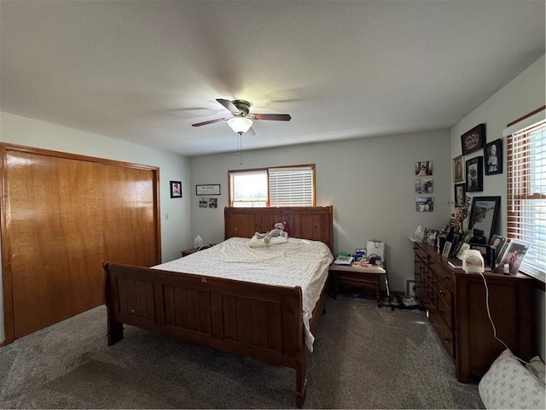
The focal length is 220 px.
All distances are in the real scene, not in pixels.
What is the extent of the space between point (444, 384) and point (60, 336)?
3.77m

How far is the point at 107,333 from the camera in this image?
2.50m

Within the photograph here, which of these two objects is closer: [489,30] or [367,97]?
[489,30]

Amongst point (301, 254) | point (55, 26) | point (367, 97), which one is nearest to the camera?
point (55, 26)

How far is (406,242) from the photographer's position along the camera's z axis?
340 centimetres

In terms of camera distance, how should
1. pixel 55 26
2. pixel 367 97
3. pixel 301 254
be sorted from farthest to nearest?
pixel 301 254
pixel 367 97
pixel 55 26

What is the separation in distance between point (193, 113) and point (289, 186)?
2.10m

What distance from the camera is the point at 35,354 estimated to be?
7.18 feet

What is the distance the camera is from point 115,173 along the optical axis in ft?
11.3

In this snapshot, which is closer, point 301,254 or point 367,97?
point 367,97

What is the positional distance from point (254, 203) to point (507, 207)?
337 centimetres

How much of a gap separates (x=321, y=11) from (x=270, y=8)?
26 centimetres

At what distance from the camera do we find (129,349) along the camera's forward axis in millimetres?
2211

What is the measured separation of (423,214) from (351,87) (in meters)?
2.36

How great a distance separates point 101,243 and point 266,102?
309 cm

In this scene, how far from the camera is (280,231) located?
12.3ft

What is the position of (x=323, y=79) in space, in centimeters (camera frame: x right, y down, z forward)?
(40, -100, 179)

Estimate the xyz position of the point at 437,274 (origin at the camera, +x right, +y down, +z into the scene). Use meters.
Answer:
(1.64, 0.70, 2.24)

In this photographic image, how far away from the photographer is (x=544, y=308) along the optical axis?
60.1 inches

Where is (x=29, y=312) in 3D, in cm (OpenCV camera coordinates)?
(-276, 121, 254)

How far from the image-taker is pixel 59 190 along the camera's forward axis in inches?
110

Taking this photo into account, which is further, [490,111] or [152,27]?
[490,111]

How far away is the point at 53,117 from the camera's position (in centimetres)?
250
